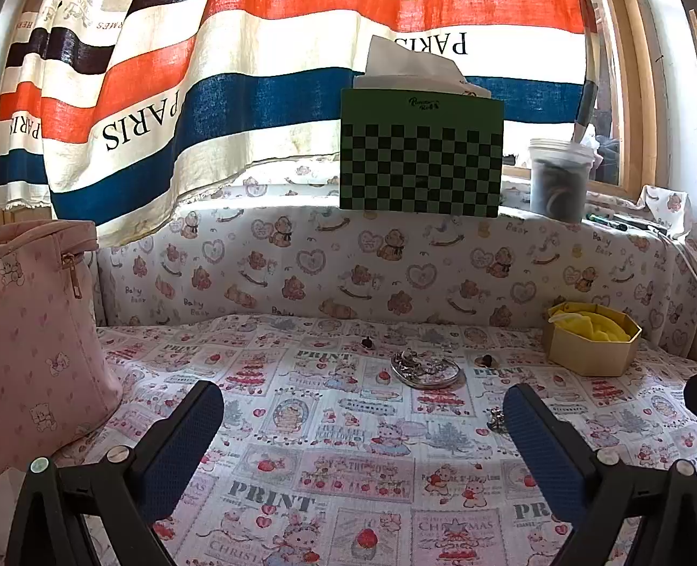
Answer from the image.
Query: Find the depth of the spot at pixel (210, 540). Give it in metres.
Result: 0.130 metres
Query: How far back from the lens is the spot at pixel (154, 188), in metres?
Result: 0.346 metres
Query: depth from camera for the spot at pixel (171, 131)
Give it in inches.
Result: 12.6 inches
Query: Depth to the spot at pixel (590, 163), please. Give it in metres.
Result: 0.324 metres
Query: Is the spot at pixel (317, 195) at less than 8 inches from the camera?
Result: No
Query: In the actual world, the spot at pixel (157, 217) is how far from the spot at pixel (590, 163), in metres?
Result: 0.556 metres
